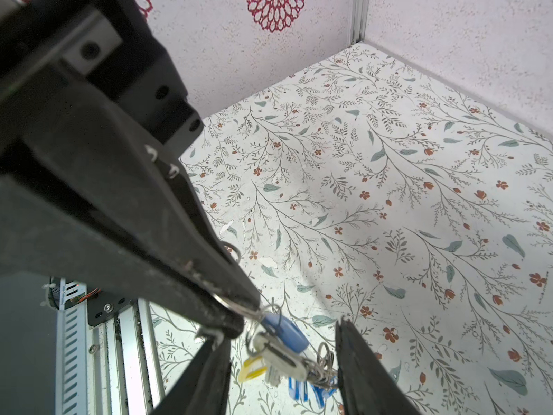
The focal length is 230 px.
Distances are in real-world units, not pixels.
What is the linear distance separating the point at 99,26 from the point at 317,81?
0.59 metres

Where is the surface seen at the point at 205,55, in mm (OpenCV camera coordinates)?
(-170, -342, 557)

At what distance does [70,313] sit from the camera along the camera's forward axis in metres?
0.38

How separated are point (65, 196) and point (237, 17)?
0.62 meters

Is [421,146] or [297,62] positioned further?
[297,62]

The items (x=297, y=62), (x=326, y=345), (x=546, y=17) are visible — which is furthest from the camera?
(x=297, y=62)

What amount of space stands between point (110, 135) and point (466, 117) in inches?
22.95

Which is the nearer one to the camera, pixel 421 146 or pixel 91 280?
pixel 91 280

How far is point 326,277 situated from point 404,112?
14.63 inches

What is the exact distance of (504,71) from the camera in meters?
0.43

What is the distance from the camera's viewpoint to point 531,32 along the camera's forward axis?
1.228 feet

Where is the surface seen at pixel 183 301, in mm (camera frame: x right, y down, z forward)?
(-29, 28, 76)

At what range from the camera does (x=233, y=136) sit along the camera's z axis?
20.83 inches

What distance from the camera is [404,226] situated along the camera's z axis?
0.35 meters

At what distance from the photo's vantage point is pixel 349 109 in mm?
509

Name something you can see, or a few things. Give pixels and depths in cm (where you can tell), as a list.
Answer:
- keys [284, 332]: 10.0 cm
- keyring [244, 312]
- pale oblong clip [279, 355]: 9.5 cm
- yellow tag [252, 369]

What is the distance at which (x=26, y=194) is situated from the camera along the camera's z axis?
0.194ft

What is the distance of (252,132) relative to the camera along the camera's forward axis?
0.53m
